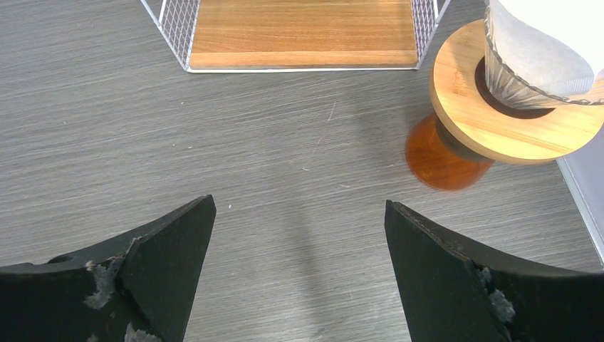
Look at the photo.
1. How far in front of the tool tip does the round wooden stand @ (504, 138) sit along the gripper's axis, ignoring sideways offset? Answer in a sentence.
The round wooden stand @ (504, 138) lies ahead of the gripper tips, along the gripper axis, by 6.9 cm.
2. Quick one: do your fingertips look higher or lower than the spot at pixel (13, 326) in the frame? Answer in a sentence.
The fingertips are higher in the frame.
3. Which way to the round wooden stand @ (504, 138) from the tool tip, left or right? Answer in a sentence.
Compared with the jaws, the round wooden stand @ (504, 138) is off to the right.
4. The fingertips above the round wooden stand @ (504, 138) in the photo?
No.
